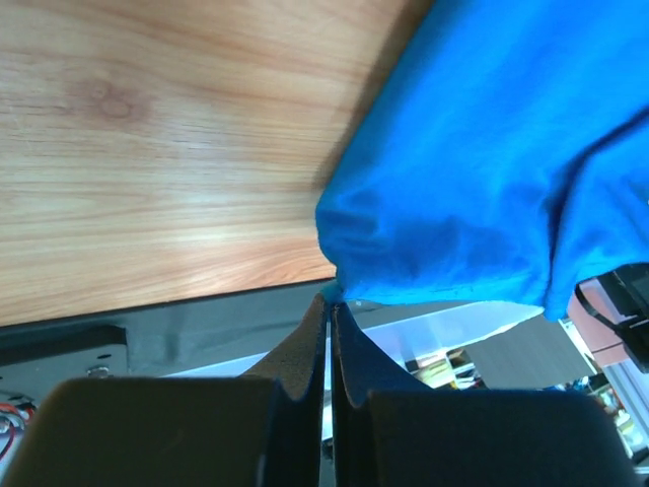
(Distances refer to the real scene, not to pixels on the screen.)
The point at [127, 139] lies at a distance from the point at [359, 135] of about 6.1 centimetres.
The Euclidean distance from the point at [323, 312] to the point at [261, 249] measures 5.6 centimetres.
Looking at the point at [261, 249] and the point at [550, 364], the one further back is the point at [550, 364].
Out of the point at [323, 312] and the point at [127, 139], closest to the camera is the point at [127, 139].
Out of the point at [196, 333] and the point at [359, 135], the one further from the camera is the point at [196, 333].
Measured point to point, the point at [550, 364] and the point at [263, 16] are 260.8 centimetres apart.
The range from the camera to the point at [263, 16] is 7.6 centimetres.
